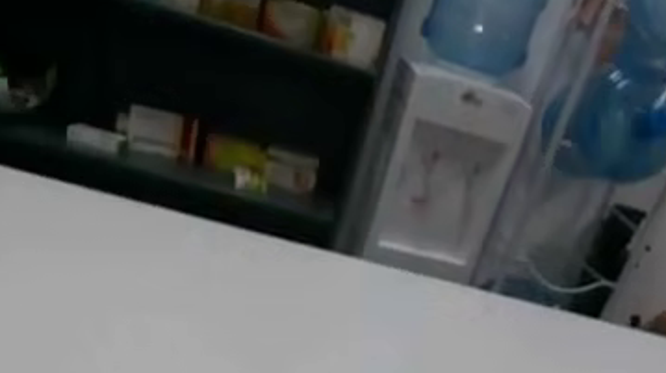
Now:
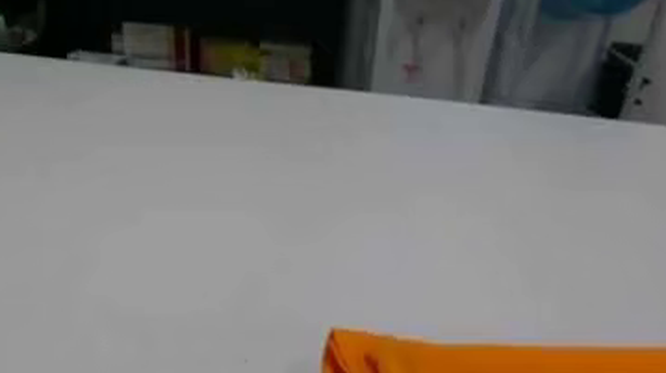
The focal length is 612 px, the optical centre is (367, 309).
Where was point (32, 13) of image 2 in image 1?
[39, 79]
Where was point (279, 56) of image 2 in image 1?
[285, 164]
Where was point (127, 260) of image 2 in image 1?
out of view
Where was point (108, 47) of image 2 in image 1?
[112, 125]
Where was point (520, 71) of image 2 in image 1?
[522, 215]
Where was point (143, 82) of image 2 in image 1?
[131, 224]
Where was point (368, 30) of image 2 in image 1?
[380, 156]
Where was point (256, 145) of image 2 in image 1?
[257, 345]
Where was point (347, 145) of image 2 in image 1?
[370, 355]
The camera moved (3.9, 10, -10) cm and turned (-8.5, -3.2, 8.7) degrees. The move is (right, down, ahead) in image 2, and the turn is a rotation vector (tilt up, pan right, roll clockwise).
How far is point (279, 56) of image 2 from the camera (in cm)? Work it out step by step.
In image 1: (285, 164)
Lens distortion: small
Corrected for the turn = (285, 164) rotated by (8.5, 3.2, -8.7) degrees = (288, 78)
Disparity in y = 78 - 56 = 22 px
Pixels from centre = 78 - 309 = -231 px
Depth = (focal length * move down - pixels from centre * move ahead) / disparity = (612 * 10 - (-231) * (-10)) / 22 = (6120 - 2310) / 22 = 3810 / 22 = 173.2 cm
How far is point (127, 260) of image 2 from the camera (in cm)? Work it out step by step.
In image 1: out of view, so can't triangulate
Depth by eye ~ 32.0 cm
